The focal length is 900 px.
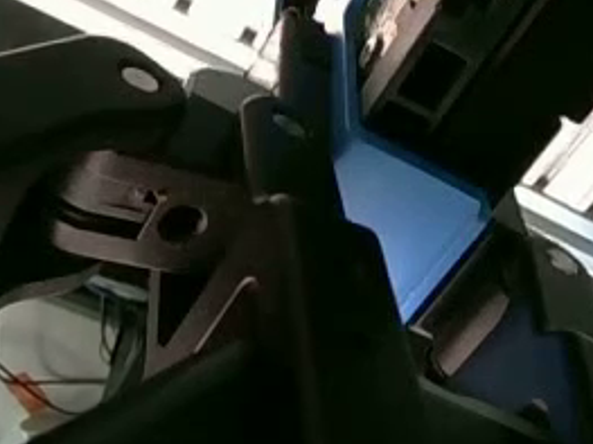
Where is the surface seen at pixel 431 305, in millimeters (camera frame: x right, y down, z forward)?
(21, 13, 136)

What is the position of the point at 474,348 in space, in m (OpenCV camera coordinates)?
(0.025, 0.018, 0.125)

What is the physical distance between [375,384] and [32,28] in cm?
131.2

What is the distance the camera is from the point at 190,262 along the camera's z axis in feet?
0.368

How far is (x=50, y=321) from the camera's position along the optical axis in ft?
4.934

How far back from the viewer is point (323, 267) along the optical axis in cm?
9.0

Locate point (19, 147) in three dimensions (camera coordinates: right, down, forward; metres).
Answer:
(-0.028, -0.008, 0.091)

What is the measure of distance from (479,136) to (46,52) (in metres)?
0.060

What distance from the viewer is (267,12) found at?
0.482 m

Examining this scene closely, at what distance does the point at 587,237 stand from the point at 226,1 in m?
0.266

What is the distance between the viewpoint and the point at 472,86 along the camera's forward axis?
12.1 centimetres

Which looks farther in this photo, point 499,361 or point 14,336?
point 14,336

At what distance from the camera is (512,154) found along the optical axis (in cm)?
12.6

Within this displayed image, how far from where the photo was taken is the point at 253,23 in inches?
19.14

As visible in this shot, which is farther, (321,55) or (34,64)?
(321,55)

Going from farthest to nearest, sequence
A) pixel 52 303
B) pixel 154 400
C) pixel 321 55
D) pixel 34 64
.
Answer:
pixel 52 303, pixel 321 55, pixel 34 64, pixel 154 400

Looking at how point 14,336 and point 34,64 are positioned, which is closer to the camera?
point 34,64

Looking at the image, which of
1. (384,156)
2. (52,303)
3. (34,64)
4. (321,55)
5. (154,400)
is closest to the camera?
(154,400)

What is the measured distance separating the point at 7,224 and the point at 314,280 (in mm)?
36

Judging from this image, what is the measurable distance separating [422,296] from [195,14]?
1.235ft

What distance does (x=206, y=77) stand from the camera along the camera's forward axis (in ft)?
0.405

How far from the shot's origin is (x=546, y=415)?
10.0 centimetres

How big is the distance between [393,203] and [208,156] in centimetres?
3.1
